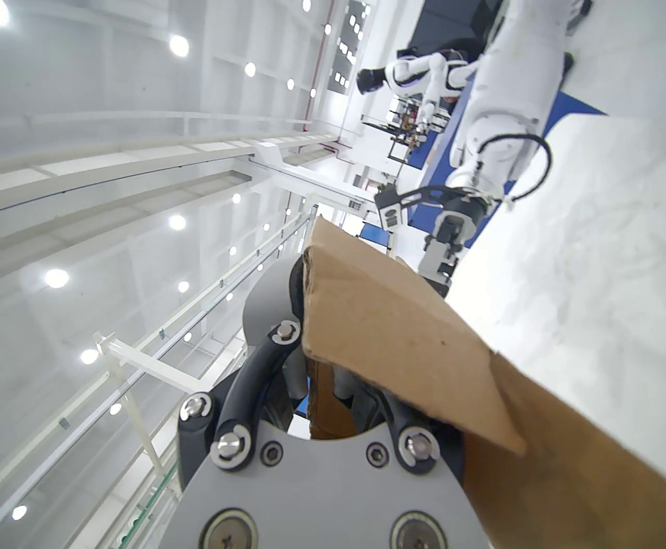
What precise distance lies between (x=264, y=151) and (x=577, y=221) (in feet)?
18.38

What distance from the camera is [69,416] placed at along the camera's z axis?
3.07 metres

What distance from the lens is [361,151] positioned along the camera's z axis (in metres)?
6.99

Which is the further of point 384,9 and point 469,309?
point 384,9

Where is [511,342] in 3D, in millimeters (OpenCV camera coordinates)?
(315, 103, 407)

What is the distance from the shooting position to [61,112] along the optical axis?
2354 millimetres

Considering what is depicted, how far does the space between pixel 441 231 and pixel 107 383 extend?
494.5cm

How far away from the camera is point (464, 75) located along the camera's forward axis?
1825 mm

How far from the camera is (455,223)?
0.33 meters

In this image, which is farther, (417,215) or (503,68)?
(417,215)

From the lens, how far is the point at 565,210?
0.39 m

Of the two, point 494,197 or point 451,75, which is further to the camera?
point 451,75

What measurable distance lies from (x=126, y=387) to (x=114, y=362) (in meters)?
0.49

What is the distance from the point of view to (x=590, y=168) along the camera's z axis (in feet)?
1.19

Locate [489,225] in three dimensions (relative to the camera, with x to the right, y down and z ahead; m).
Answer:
(0.427, -0.144, 0.630)

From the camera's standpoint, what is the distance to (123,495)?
4.57m

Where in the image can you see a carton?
(396, 334)

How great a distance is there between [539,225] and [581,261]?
0.15m
